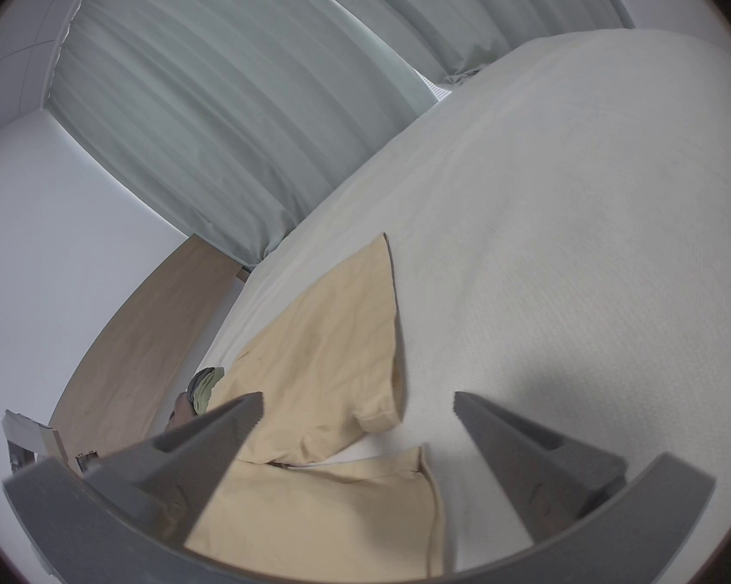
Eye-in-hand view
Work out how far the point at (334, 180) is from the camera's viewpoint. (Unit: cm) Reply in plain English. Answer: From where the picture was taken, the point at (334, 180) is about 102.2 centimetres away.
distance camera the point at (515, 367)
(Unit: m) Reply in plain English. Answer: The camera sees the point at (515, 367) at a depth of 0.096 metres.
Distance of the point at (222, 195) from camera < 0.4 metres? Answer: no
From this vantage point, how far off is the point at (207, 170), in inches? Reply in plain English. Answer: The point at (207, 170) has a depth from the camera of 36.9 inches.
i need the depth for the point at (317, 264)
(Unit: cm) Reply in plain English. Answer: The point at (317, 264) is at a depth of 43.2 centimetres.
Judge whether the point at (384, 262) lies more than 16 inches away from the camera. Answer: no
